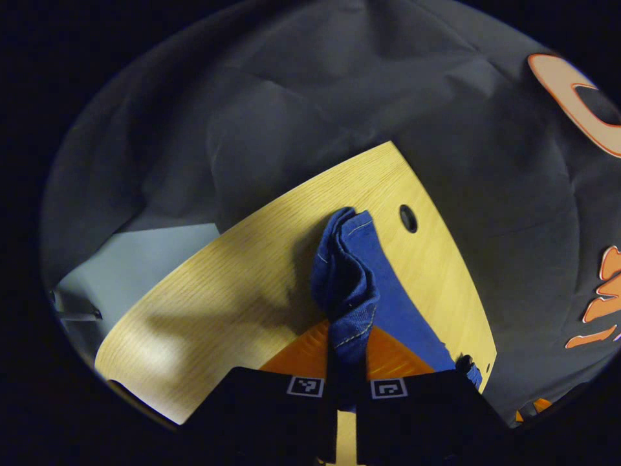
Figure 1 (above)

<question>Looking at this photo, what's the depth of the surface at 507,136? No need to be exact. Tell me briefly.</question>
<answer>Approximately 20 centimetres.</answer>
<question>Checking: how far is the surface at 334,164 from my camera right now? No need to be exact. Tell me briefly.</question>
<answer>About 50 centimetres from the camera.</answer>
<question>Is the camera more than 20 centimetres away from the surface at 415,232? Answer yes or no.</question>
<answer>yes</answer>
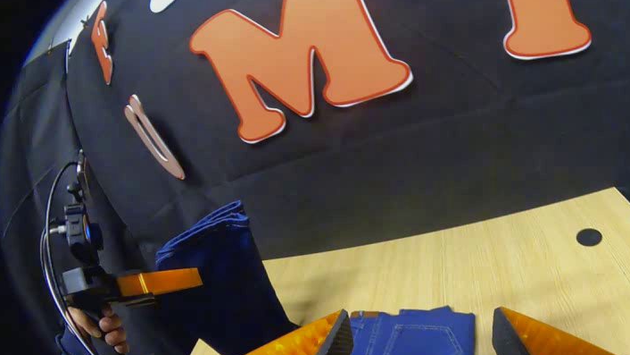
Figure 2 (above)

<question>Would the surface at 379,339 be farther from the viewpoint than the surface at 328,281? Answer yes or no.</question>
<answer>no</answer>
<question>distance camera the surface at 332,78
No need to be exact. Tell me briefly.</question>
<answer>44 centimetres, roughly.</answer>
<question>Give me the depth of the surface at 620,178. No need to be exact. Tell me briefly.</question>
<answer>The camera is 35 centimetres from the surface at 620,178.</answer>
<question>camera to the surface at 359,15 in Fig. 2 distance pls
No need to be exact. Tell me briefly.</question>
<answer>That's 37 centimetres.</answer>
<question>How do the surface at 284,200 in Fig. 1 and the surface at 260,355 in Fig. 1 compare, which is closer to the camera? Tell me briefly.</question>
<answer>The closer one is the surface at 260,355 in Fig. 1.</answer>
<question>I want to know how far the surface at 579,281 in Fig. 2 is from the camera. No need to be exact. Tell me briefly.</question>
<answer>Estimated at 28 centimetres.</answer>
